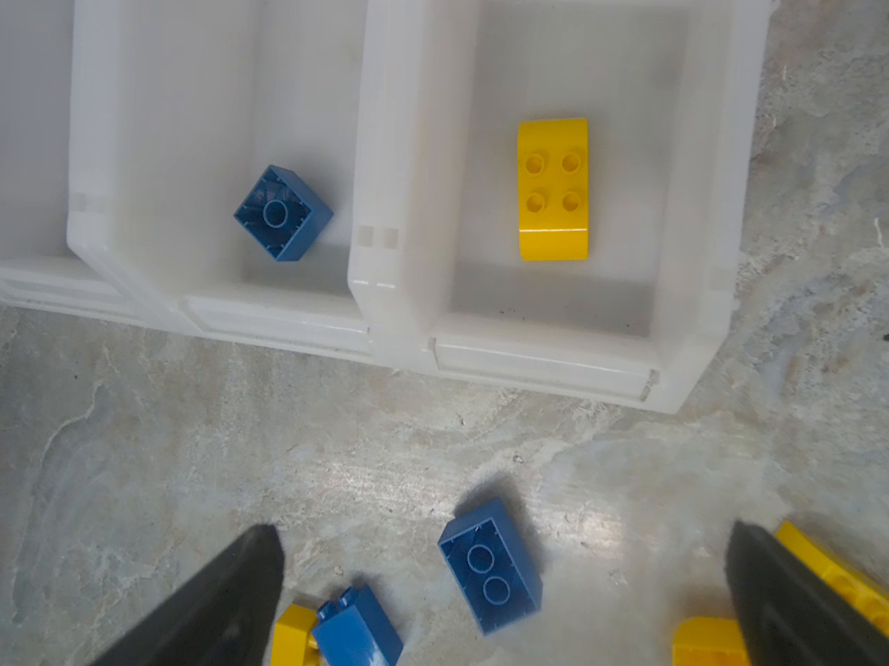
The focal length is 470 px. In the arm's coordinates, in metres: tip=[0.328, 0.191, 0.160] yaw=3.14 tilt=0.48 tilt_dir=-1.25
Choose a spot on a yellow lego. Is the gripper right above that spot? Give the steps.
Yellow lego: at (551, 140)
Where the gripper would land: (550, 386)
Gap right in the picture ≈ 0.003 m
Gap up in the picture ≈ 0.110 m
Picture right, in the arm's axes = (cos(yaw), sin(yaw)) = (cos(3.14), sin(3.14)) = (-1.000, 0.002)
Picture up, in the arm's axes = (-sin(yaw), cos(yaw)) = (-0.002, -1.000)
Move = gap right × picture right + gap up × picture up = 0.003 × (-1.000, 0.002) + 0.110 × (-0.002, -1.000) = (-0.003, -0.110) m
New position = tip + move = (0.328, 0.191) + (-0.003, -0.110) = (0.325, 0.081) m
Distance to move = √((-0.003)² + (-0.110)²) = 0.110 m
Lined up (within 0.02 m)? 0.110 ≥ 0.02, so no
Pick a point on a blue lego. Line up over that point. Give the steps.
Blue lego: at (481, 543)
Where the gripper would land: (550, 386)
Gap right in the picture ≈ -0.032 m
Gap up in the picture ≈ -0.068 m
Picture right, in the arm's axes = (cos(yaw), sin(yaw)) = (cos(3.14), sin(3.14)) = (-1.000, 0.002)
Picture up, in the arm's axes = (-sin(yaw), cos(yaw)) = (-0.002, -1.000)
Move = gap right × picture right + gap up × picture up = -0.032 × (-1.000, 0.002) + (-0.068) × (-0.002, -1.000) = (0.032, 0.068) m
New position = tip + move = (0.328, 0.191) + (0.032, 0.068) = (0.360, 0.259) m
Distance to move = √(0.032² + 0.068²) = 0.075 m
Lined up before the move (within 0.02 m)? 0.075 ≥ 0.02, so no
